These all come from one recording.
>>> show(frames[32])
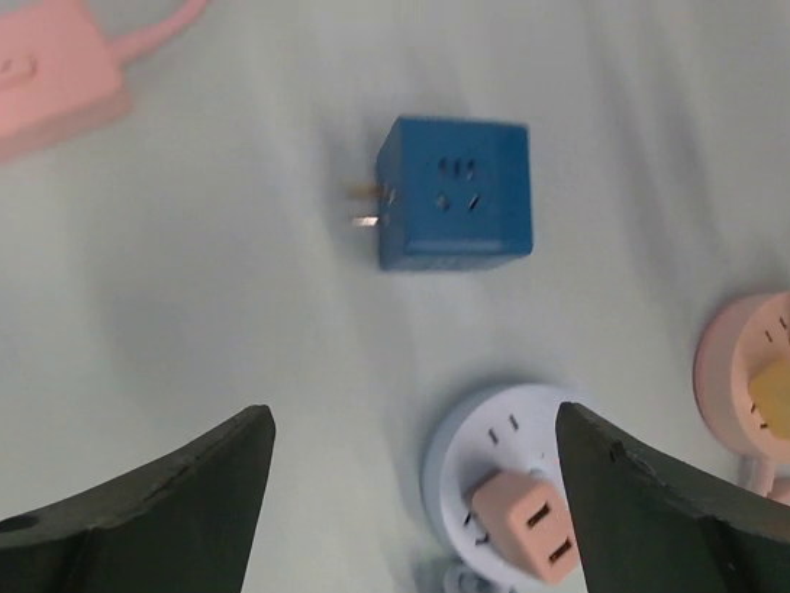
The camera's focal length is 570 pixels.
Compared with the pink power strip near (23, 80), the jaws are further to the right in the image.
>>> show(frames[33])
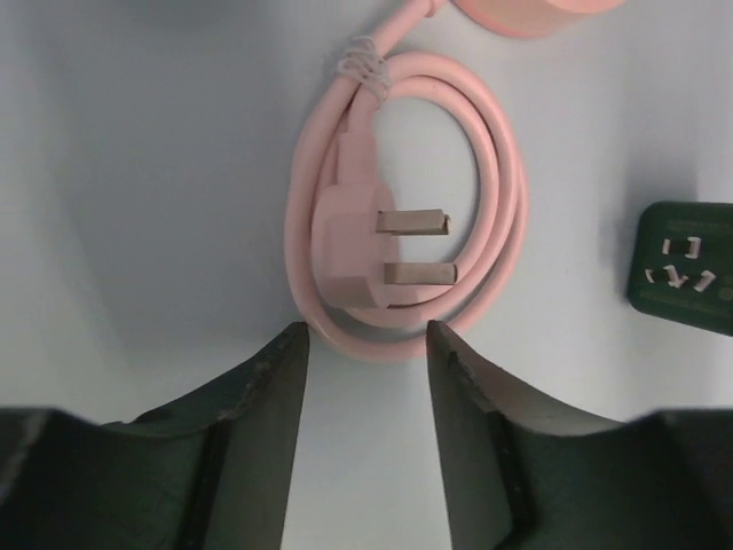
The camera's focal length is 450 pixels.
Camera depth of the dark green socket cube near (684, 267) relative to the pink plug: farther.
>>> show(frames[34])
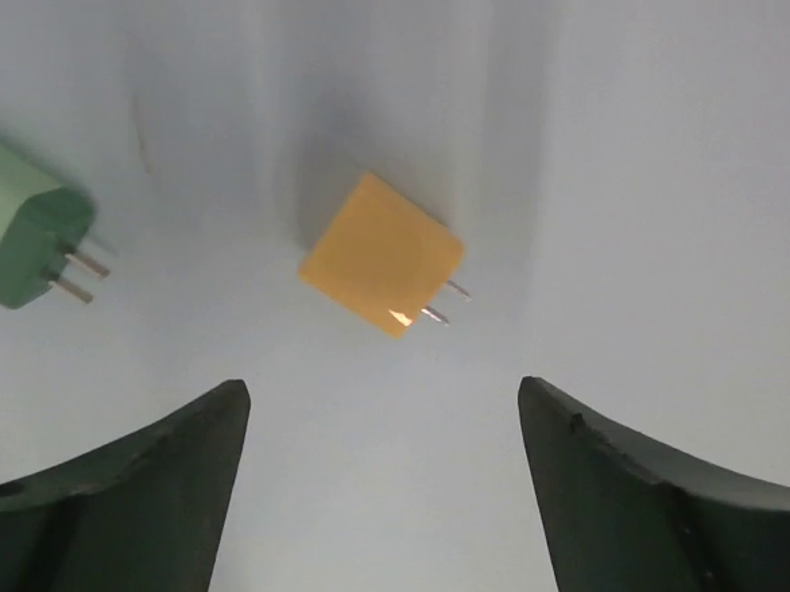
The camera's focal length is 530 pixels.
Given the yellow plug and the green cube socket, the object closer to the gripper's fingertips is the yellow plug.
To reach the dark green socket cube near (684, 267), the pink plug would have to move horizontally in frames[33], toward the right.
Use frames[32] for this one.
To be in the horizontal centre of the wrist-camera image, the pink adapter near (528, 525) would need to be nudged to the left.
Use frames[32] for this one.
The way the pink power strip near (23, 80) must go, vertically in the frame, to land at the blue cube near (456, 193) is down.
